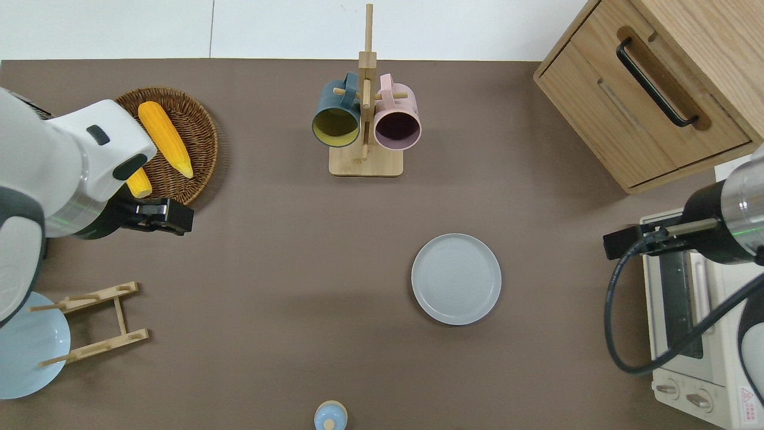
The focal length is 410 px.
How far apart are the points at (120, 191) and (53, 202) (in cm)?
9.0
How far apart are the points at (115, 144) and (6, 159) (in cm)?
10.2
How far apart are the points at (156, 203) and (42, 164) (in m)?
0.193
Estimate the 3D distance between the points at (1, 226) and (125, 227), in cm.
20.6
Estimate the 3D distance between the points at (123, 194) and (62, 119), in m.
0.085
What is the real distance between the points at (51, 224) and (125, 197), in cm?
8.3
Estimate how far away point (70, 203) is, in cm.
32.8
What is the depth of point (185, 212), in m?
0.492
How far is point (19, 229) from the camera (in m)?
0.263
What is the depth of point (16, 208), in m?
0.260
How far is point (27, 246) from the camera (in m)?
0.270
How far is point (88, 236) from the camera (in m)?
0.405
